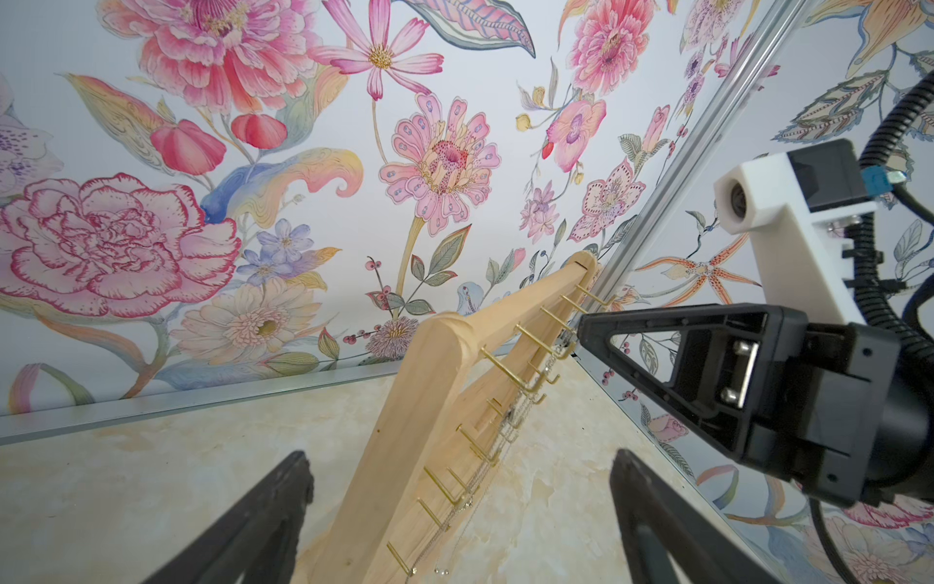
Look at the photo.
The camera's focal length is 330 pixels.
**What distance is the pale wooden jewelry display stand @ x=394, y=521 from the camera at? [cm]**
About 15.0 cm

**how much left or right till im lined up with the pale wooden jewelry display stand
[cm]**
Left by 3.1 cm

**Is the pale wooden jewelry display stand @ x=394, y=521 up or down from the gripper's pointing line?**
Down

